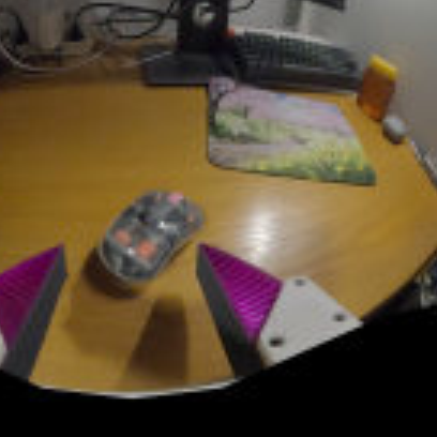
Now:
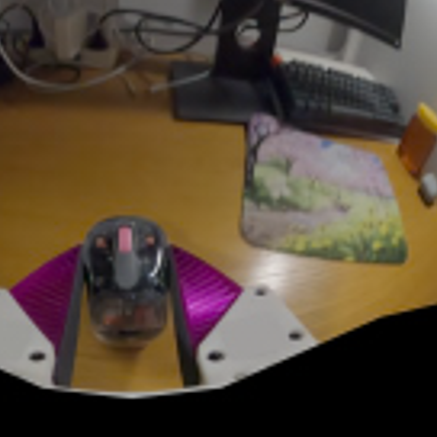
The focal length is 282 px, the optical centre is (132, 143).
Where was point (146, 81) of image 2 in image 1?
[119, 62]
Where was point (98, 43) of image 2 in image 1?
[75, 35]
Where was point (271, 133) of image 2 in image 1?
[229, 90]
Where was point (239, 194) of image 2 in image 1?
[204, 133]
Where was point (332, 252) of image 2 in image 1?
[294, 172]
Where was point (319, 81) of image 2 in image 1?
[271, 47]
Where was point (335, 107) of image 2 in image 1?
[287, 65]
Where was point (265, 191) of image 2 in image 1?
[226, 130]
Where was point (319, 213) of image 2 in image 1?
[278, 144]
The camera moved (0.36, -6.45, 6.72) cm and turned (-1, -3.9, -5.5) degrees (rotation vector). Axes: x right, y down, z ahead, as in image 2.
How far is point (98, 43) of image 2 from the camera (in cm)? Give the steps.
Same point in image 1: (75, 35)
Lens distortion: too large to triangulate
Estimated depth ≈ 51.0 cm
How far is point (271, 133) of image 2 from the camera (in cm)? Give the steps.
Same point in image 1: (229, 90)
Lens distortion: too large to triangulate
Estimated depth ≈ 36.7 cm
